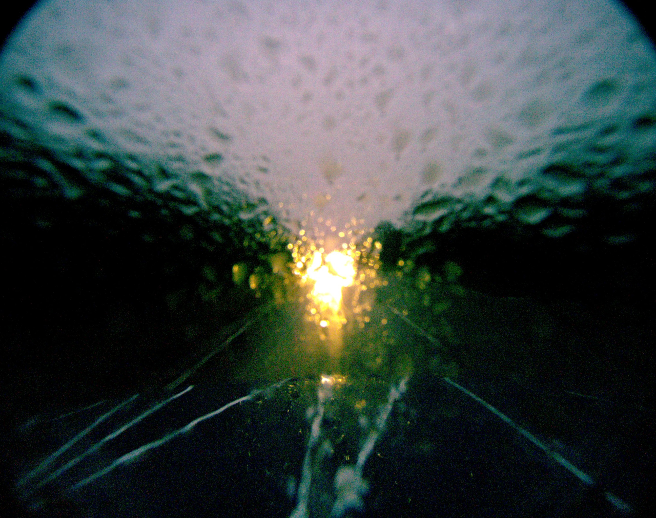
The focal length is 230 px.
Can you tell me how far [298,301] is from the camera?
9.23 meters

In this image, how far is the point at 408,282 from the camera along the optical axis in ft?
46.7

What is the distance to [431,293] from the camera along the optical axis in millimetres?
9993

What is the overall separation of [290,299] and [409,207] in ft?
79.9

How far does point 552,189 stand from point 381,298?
12850 mm

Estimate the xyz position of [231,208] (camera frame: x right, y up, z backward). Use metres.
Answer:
(-10.09, 5.46, -23.74)

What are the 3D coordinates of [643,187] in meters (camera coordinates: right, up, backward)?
(12.73, 2.99, -9.33)

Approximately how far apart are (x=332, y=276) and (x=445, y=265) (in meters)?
11.2

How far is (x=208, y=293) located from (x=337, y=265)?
16.3 meters

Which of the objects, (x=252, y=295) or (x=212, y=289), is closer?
(x=252, y=295)

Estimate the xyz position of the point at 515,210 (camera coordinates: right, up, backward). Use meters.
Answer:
(11.37, 3.10, -14.07)

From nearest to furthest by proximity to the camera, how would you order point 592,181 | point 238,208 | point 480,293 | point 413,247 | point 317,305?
point 317,305 → point 480,293 → point 592,181 → point 238,208 → point 413,247

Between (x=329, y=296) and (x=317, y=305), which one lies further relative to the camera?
(x=329, y=296)

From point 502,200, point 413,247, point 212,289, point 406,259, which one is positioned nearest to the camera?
point 212,289

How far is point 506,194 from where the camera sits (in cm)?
1723

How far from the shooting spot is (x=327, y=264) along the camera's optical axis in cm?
2778

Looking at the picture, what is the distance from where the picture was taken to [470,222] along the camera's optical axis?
56.0 feet

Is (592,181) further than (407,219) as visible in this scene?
No

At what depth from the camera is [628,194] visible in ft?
31.4

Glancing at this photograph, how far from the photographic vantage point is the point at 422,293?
1015 centimetres

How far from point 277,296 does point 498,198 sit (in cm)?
1754

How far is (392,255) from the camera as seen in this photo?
38.6 m

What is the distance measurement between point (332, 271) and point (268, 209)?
15380 millimetres
